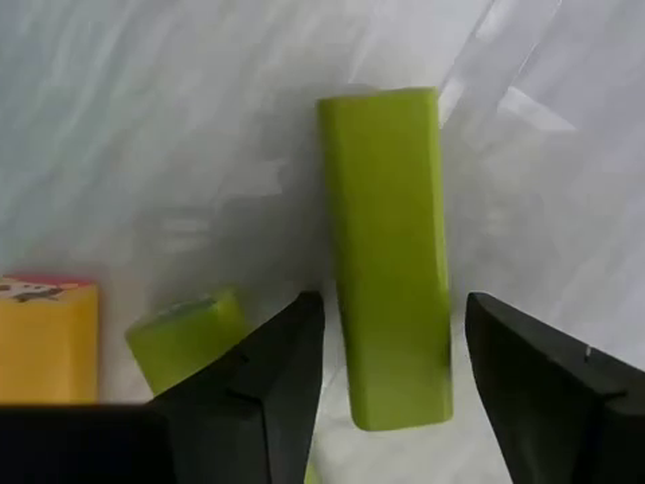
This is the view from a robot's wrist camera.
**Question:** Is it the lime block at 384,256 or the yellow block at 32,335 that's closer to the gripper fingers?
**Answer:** The lime block

